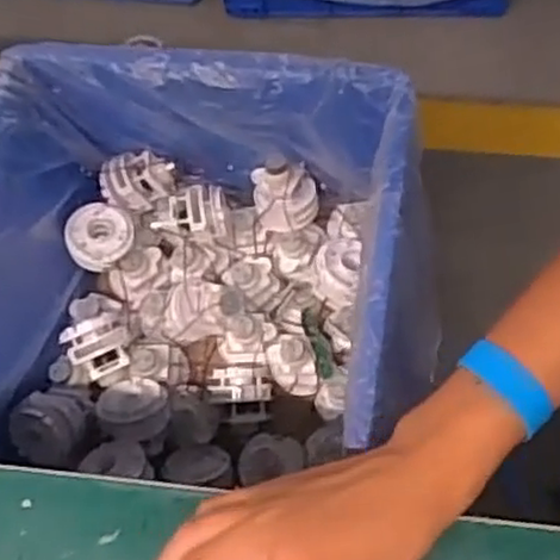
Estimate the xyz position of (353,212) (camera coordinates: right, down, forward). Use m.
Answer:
(0.088, -0.079, 0.916)

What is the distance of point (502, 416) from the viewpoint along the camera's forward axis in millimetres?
399

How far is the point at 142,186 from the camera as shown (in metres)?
0.934

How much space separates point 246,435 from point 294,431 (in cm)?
5.4

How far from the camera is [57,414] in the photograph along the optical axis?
83.7cm

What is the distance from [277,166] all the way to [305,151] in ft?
0.119

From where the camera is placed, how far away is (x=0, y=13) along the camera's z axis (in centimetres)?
172.8

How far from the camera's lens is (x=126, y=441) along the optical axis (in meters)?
0.837

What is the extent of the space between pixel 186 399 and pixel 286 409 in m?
0.112

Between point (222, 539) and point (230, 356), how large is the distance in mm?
544

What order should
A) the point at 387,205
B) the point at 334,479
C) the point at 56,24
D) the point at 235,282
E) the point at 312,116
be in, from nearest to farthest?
the point at 334,479 < the point at 387,205 < the point at 312,116 < the point at 235,282 < the point at 56,24

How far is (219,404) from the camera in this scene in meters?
0.880

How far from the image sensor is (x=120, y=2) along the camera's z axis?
1.643 metres

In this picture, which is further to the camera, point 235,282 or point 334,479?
point 235,282

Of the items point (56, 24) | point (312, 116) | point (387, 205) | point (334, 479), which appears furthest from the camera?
point (56, 24)

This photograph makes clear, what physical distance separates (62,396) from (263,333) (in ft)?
0.717

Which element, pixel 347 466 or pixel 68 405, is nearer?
pixel 347 466

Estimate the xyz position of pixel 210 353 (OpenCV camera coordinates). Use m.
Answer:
(-0.077, 0.085, 0.945)

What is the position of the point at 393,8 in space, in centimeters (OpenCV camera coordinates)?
(20.7, -48.8, 140.0)

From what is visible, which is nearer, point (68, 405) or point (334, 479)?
point (334, 479)

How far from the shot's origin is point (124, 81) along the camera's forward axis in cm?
80.8

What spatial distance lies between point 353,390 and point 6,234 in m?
0.393

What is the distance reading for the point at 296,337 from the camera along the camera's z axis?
878 millimetres
